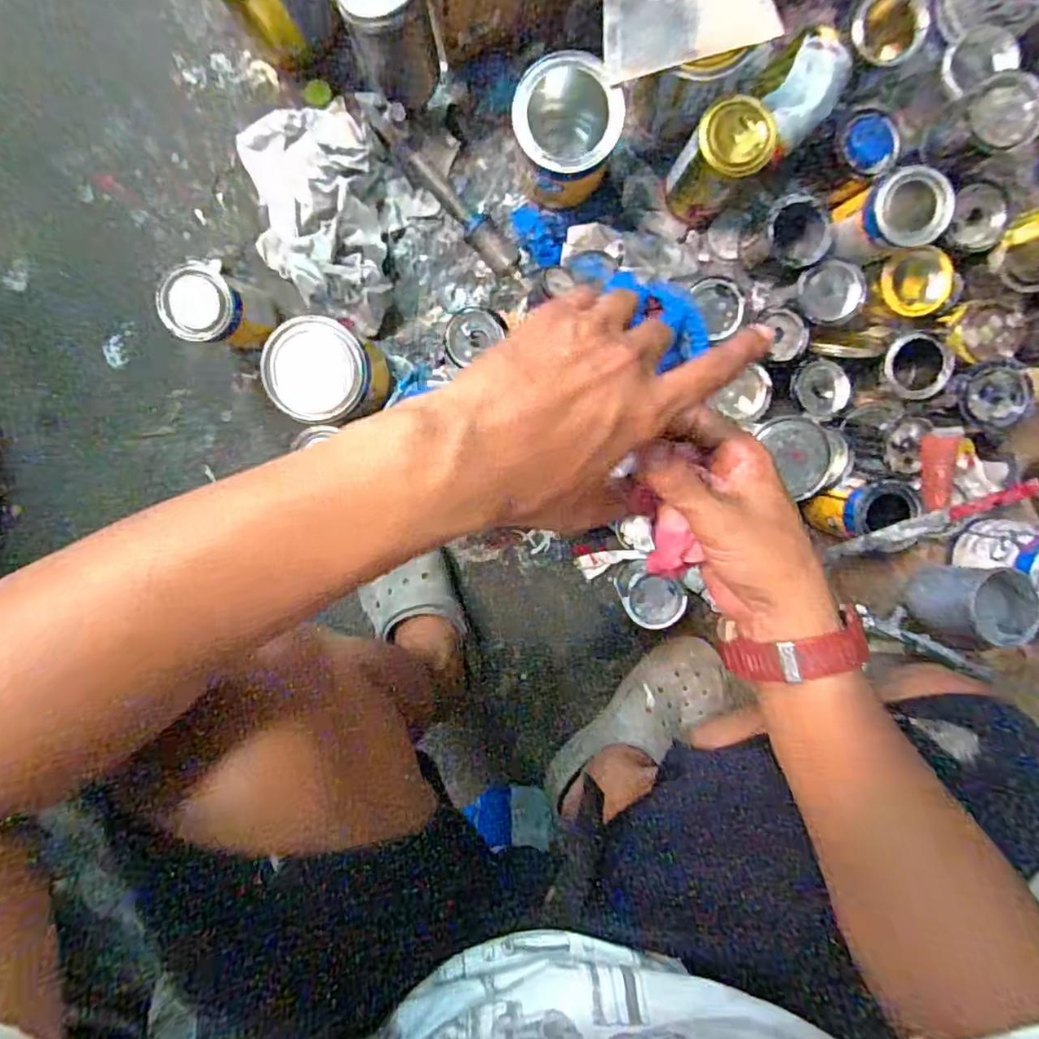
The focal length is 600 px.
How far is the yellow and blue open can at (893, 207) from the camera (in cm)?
61.7
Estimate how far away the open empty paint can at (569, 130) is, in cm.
61.9
